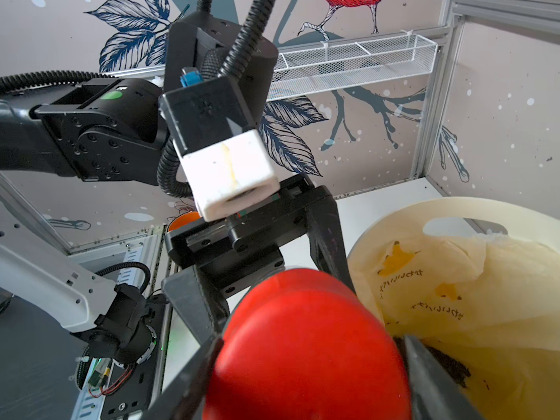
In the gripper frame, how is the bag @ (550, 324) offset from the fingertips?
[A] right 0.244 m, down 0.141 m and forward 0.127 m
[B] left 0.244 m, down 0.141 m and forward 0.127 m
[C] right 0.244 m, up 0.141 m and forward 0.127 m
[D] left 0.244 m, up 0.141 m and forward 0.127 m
A
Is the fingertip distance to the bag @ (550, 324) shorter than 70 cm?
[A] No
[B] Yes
B
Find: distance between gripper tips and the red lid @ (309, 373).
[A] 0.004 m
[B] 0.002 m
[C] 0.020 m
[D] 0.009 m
C
